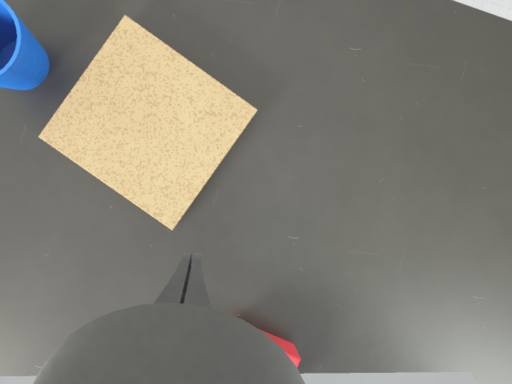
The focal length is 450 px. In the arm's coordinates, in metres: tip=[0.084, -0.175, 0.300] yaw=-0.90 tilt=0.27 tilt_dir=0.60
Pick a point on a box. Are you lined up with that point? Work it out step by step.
Box: at (147, 123)
Going straight down, the gripper lands at: (203, 202)
Error right in the picture ≈ -0.052 m
Error up in the picture ≈ 0.077 m
Picture right, in the arm's axes = (cos(yaw), sin(yaw)) = (cos(-0.90), sin(-0.90)) = (0.622, -0.783)
Picture up, in the arm's axes = (-sin(yaw), cos(yaw)) = (0.783, 0.622)
Move = error right × picture right + error up × picture up = -0.052 × (0.622, -0.783) + 0.077 × (0.783, 0.622) = (0.028, 0.089) m
Target = tip + move = (0.084, -0.175) + (0.028, 0.089) = (0.112, -0.086) m
Distance to move = √(0.028² + 0.089²) = 0.093 m
Lined up (within 0.02 m)? 0.093 ≥ 0.02, so no
